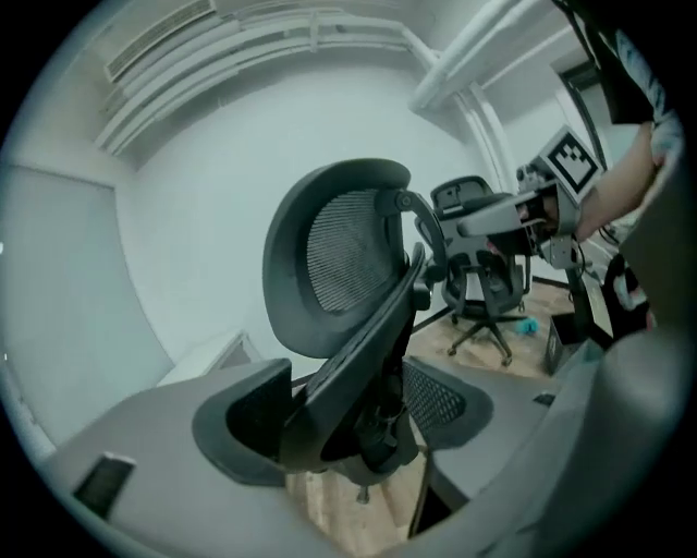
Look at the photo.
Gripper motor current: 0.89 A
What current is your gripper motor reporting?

My gripper motor is reporting 0.89 A.

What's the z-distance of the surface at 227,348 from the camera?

Approx. 0.885 m

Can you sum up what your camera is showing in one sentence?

A dark mesh-backed office chair fills the middle of a fisheye view, with another office chair and a person's arm holding a device with a square black-and-white marker behind it.

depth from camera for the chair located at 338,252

Approx. 0.168 m

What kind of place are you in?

An office-like room

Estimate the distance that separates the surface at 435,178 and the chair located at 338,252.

Approx. 1.542 m

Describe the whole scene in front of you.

I see a room with pale walls, pipes running along the top and a wood-look floor, all through a round fisheye lens. A dark office chair with a mesh panel is in the centre, and a second office chair on a wheeled base stands behind it. On the right, a person's arm reaches in with a device carrying a square black-and-white marker.

